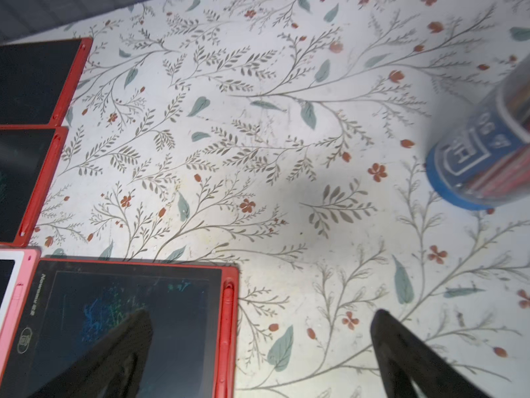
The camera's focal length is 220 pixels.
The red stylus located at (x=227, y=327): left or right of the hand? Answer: My answer: left.
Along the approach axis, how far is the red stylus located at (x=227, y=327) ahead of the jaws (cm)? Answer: 6 cm forward.
